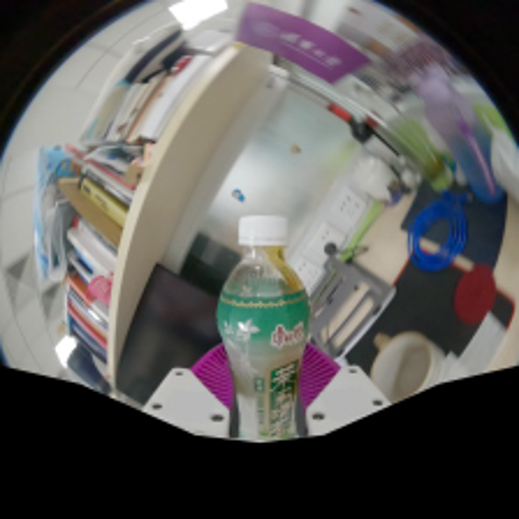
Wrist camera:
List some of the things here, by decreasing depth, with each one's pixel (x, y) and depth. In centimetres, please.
- black monitor: [172, 325]; 52.2 cm
- book: [114, 205]; 33.6 cm
- beige mug: [406, 364]; 20.1 cm

